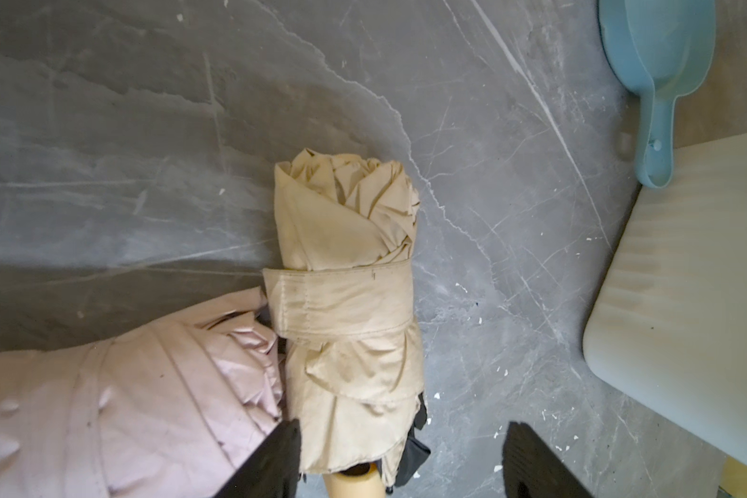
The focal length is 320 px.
> Judging by the image, which way, down or up, should the tan fabric umbrella at (346, 200) go to reach the deep white plastic storage box at (716, 331)?
down
> left or right: which way does the tan fabric umbrella at (346, 200) go to reach the beige fabric umbrella at (96, 431)?
left
> On the image's horizontal axis, does the deep white plastic storage box at (716, 331) fall left or right of the beige fabric umbrella at (96, 431)?
right
> Which vertical direction in the frame gets the tan fabric umbrella at (346, 200) over to the beige fabric umbrella at (96, 431)?
down
> For the beige fabric umbrella at (96, 431) to reach the deep white plastic storage box at (716, 331), which depth direction relative to the camera is needed: farther or closer?
farther
> Suppose the deep white plastic storage box at (716, 331) doesn't move. Would the tan fabric umbrella at (346, 200) have to travel farther from the camera or closer to the camera to reach it?
farther
